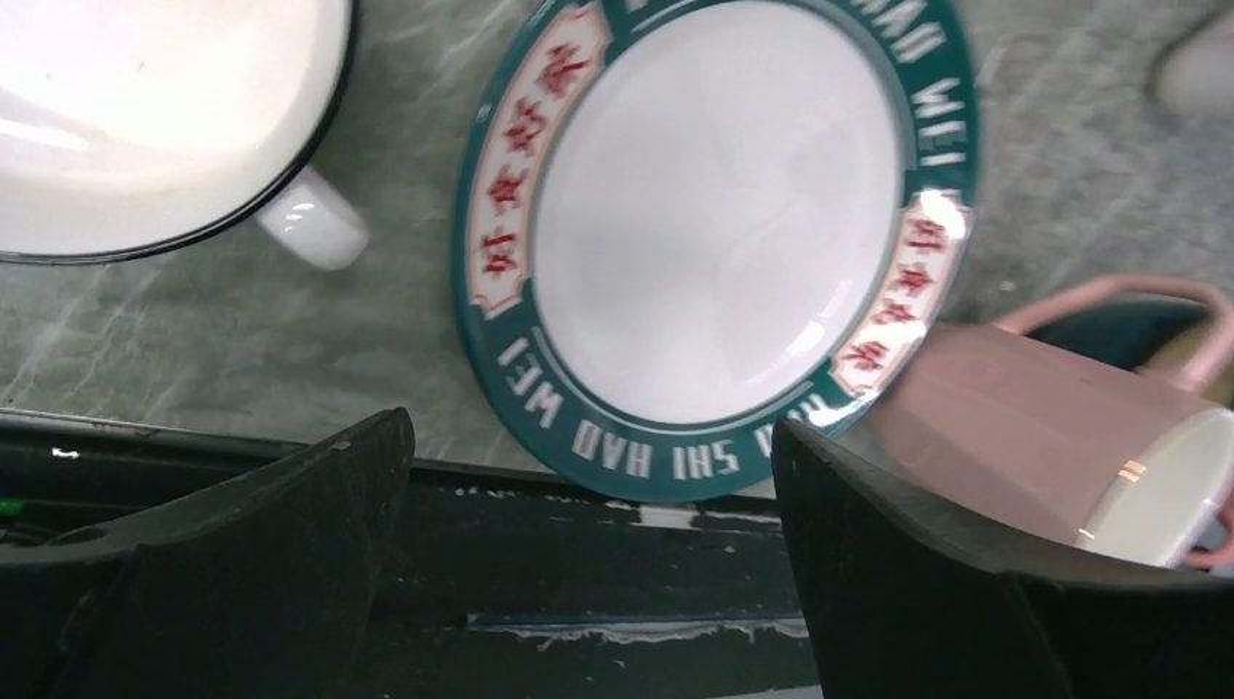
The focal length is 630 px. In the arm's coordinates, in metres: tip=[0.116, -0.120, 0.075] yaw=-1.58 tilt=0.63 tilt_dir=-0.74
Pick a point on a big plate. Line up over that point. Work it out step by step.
Big plate: at (719, 219)
Where the gripper would land: (518, 340)
Gap right in the picture ≈ 0.079 m
Gap up in the picture ≈ 0.029 m
Picture right, in the arm's axes = (cos(yaw), sin(yaw)) = (cos(-1.58), sin(-1.58)) = (-0.009, -1.000)
Picture up, in the arm's axes = (-sin(yaw), cos(yaw)) = (1.000, -0.009)
Move = gap right × picture right + gap up × picture up = 0.079 × (-0.009, -1.000) + 0.029 × (1.000, -0.009) = (0.028, -0.079) m
New position = tip + move = (0.116, -0.120) + (0.028, -0.079) = (0.144, -0.199) m
Length of the move = √(0.028² + (-0.079)²) = 0.084 m
Already lined up (within 0.02 m)? 0.084 ≥ 0.02, so no
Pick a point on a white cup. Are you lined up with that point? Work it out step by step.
White cup: at (147, 102)
Where the gripper would land: (518, 340)
Gap right in the picture ≈ -0.081 m
Gap up in the picture ≈ 0.070 m
Picture right, in the arm's axes = (cos(yaw), sin(yaw)) = (cos(-1.58), sin(-1.58)) = (-0.009, -1.000)
Picture up, in the arm's axes = (-sin(yaw), cos(yaw)) = (1.000, -0.009)
Move = gap right × picture right + gap up × picture up = -0.081 × (-0.009, -1.000) + 0.070 × (1.000, -0.009) = (0.071, 0.080) m
New position = tip + move = (0.116, -0.120) + (0.071, 0.080) = (0.187, -0.040) m
Length of the move = √(0.071² + 0.080²) = 0.107 m
Lined up (within 0.02 m)? 0.107 ≥ 0.02, so no
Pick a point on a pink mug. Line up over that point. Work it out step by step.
Pink mug: at (1048, 439)
Where the gripper would land: (518, 340)
Gap right in the picture ≈ 0.161 m
Gap up in the picture ≈ -0.035 m
Picture right, in the arm's axes = (cos(yaw), sin(yaw)) = (cos(-1.58), sin(-1.58)) = (-0.009, -1.000)
Picture up, in the arm's axes = (-sin(yaw), cos(yaw)) = (1.000, -0.009)
Move = gap right × picture right + gap up × picture up = 0.161 × (-0.009, -1.000) + (-0.035) × (1.000, -0.009) = (-0.036, -0.161) m
New position = tip + move = (0.116, -0.120) + (-0.036, -0.161) = (0.080, -0.281) m
Length of the move = √((-0.036)² + (-0.161)²) = 0.165 m
Already lined up (within 0.02 m)? 0.165 ≥ 0.02, so no
